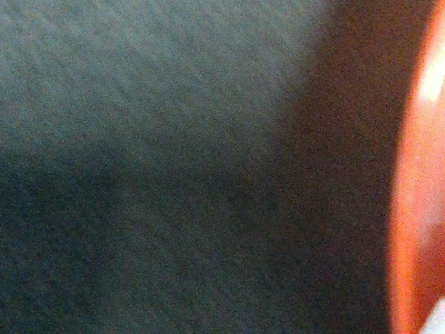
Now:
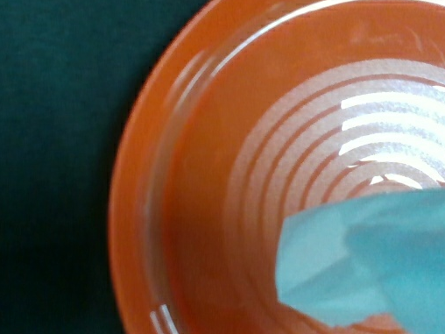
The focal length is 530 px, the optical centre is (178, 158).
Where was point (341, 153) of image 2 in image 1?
out of view
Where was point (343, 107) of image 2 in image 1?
out of view
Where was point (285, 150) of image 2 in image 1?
out of view
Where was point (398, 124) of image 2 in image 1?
out of view
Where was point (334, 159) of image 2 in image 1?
out of view
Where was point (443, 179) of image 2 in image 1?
out of view
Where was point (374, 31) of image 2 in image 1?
out of view
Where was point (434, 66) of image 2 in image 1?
out of view
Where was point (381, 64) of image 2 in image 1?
out of view
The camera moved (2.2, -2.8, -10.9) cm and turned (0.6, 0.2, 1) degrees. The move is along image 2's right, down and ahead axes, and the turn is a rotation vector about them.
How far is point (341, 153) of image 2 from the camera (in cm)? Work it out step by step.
In image 1: out of view, so can't triangulate
Estimated depth ≈ 18.3 cm
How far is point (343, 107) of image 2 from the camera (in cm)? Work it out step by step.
In image 1: out of view, so can't triangulate
Estimated depth ≈ 18.2 cm
